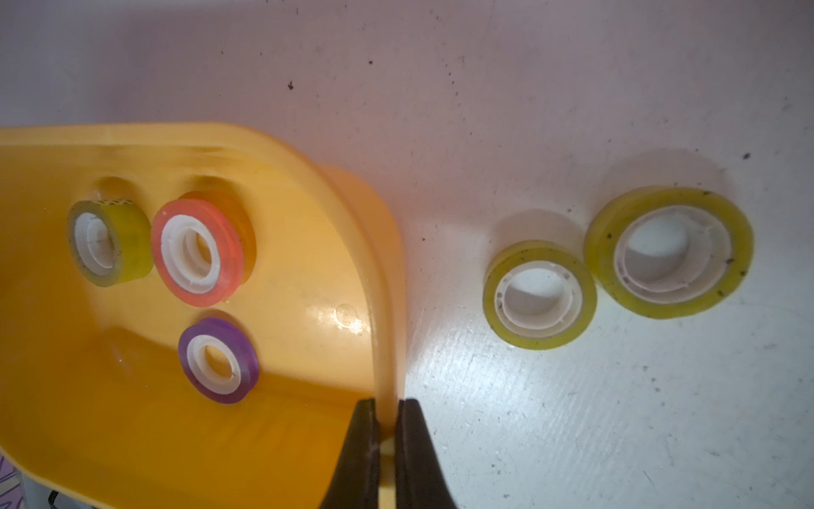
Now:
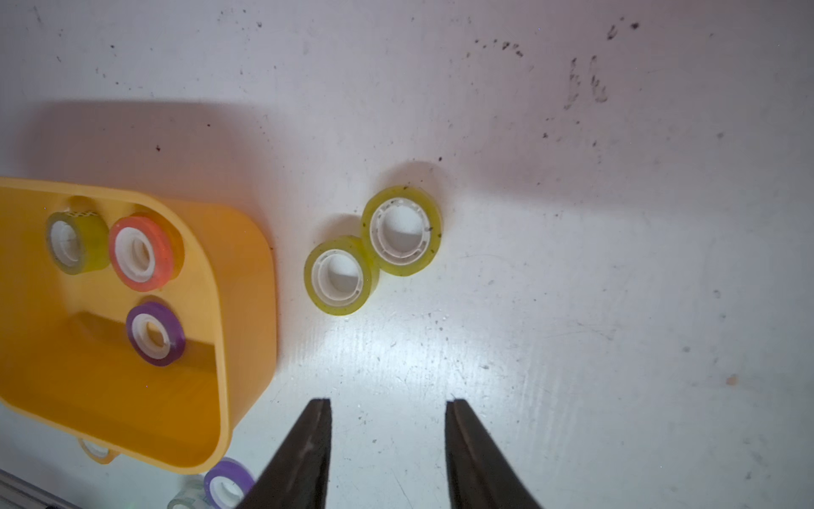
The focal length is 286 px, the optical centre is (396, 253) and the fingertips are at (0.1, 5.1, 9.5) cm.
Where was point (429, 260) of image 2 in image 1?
[709, 304]
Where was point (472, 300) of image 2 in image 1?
[727, 364]
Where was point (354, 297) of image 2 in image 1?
[555, 330]
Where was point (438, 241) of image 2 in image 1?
[737, 281]
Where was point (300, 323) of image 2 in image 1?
[442, 339]
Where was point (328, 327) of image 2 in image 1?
[480, 351]
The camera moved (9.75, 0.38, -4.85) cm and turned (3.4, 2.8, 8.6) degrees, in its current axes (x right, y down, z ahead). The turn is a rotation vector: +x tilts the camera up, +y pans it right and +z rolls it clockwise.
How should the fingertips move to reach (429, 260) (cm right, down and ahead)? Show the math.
Same point in image 1: (709, 304)
Lens distortion: small
Corrected for the turn = (709, 304) rotated by (-3.4, -2.8, -8.6) degrees = (687, 274)
Shift in x = 687 − 429 = 258 px
Pixels from centre = 687 − 396 = 291 px
Depth = (focal length × move right − pixels from centre × move ahead) ÷ shift = (286 × 9.75 − 291 × (-4.85)) ÷ 258 = (2788.5 − (-1411.35)) ÷ 258 = 4199.85 ÷ 258 = 16.3 cm
Right of the camera = (x − centre x) × depth ÷ focal length = (429 − 396) × 16.3 ÷ 286 = 1.9 cm
Down from the camera = (y − centre y) × depth ÷ focal length = (260 − 253) × 16.3 ÷ 286 = 0.4 cm
Offset = (right, down, depth) − fingertips = (1.9, 0.4, 16.3) − (0.1, 5.1, 9.5) = (1.8, -4.7, 6.8) cm
Between the fingers? no
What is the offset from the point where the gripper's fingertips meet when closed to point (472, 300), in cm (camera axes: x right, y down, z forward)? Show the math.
Same point in image 1: (727, 364)
Lens distortion: small
Corrected for the turn = (727, 364) rotated by (-3.4, -2.8, -8.6) degrees = (715, 329)
Shift in x = 715 − 472 = 243 px
Pixels from centre = 715 − 396 = 319 px
Depth = (focal length × move right − pixels from centre × move ahead) ÷ shift = (286 × 9.75 − 319 × (-4.85)) ÷ 243 = (2788.5 − (-1547.15)) ÷ 243 = 4335.65 ÷ 243 = 17.8 cm
Right of the camera ≈ 4.8 cm
Down from the camera ≈ 2.7 cm
Offset = (right, down, depth) − fingertips = (4.8, 2.7, 17.8) − (0.1, 5.1, 9.5) = (4.7, -2.4, 8.3) cm
Between the fingers? no
